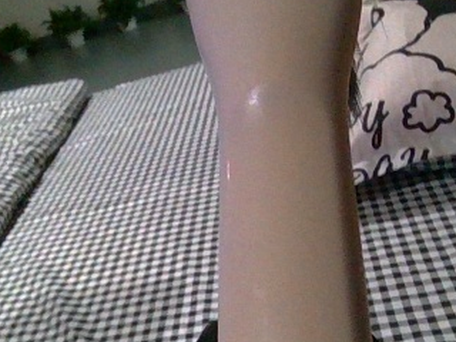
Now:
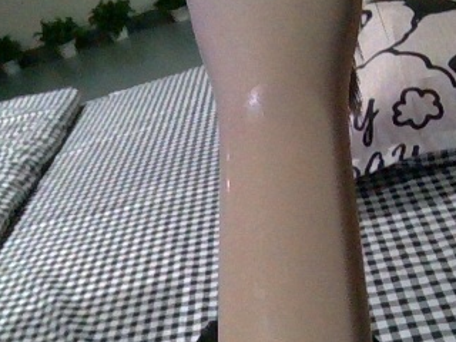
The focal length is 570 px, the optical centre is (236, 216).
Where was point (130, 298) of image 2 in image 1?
[131, 297]
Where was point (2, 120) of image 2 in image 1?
[7, 110]
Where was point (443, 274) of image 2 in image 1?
[450, 282]
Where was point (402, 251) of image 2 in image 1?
[408, 257]
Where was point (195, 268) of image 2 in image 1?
[198, 268]
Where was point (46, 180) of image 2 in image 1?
[50, 172]
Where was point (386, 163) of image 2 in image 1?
[395, 166]
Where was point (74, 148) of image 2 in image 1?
[79, 141]
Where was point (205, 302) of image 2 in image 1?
[207, 304]
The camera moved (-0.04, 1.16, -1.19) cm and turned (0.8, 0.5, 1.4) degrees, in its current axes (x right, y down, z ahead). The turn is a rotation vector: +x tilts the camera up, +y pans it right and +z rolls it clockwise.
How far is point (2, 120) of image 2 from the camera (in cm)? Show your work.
Same point in image 1: (7, 110)
Lens distortion: small
Without the rotation = (7, 110) rotated by (-0.8, -0.5, -1.4) degrees = (-1, 124)
Shift in y = 124 - 120 = 4 px, too small to triangulate
Depth ≈ 157.1 cm
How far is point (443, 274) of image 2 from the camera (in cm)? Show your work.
Same point in image 1: (450, 282)
Lens distortion: small
Without the rotation = (450, 282) rotated by (-0.8, -0.5, -1.4) degrees = (446, 285)
Shift in y = 285 - 274 = 11 px
Pixels from centre = 285 - 216 = 69 px
Depth = (focal length × move down - pixels from centre × move ahead) / shift = (570 × 1.16 - 69 × (-1.19)) / 11 = (661.2 - (-82.11)) / 11 = 743.31 / 11 = 67.6 cm
